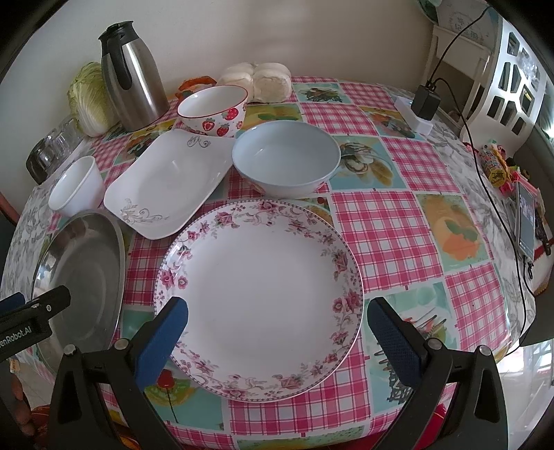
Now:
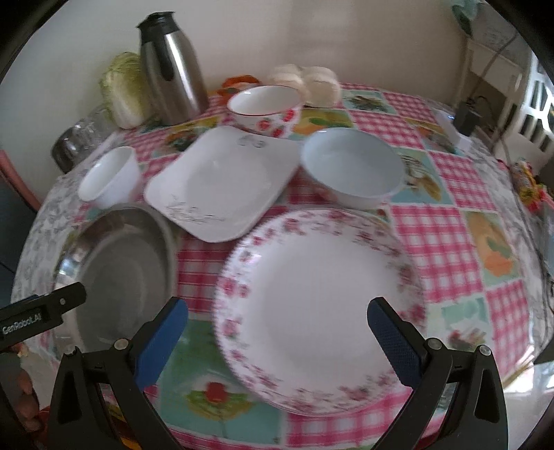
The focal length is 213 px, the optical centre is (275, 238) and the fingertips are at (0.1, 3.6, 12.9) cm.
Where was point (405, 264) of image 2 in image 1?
[339, 251]
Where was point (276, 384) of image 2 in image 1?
[211, 369]
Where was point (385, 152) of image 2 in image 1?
[322, 141]
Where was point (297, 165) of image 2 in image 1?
[232, 161]
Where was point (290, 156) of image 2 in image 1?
[229, 153]
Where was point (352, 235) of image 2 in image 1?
[284, 224]
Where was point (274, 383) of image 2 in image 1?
[210, 368]
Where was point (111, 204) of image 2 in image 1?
[76, 211]
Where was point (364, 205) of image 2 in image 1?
[297, 194]
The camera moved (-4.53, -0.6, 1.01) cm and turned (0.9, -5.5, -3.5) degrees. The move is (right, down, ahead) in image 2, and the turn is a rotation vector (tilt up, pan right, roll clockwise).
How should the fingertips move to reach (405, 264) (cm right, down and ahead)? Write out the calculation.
Same point in image 1: (339, 251)
Lens distortion: too large to triangulate
Depth ≈ 16.8 cm
Right of the camera ≈ 11.8 cm
Down from the camera ≈ 2.4 cm
From the fingertips = (right, down, depth) - fingertips = (11.8, 2.4, 16.8) - (0.1, 3.6, 12.9) = (11.7, -1.2, 3.9) cm
Between the fingers? no
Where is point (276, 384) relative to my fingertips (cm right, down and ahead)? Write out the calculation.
Same point in image 1: (211, 369)
Lens distortion: too large to triangulate
Depth ≈ 13.9 cm
Right of the camera ≈ 0.0 cm
Down from the camera ≈ 11.5 cm
From the fingertips = (right, down, depth) - fingertips = (0.0, 11.5, 13.9) - (0.1, 3.6, 12.9) = (-0.1, 7.9, 1.0) cm
Between the fingers? no
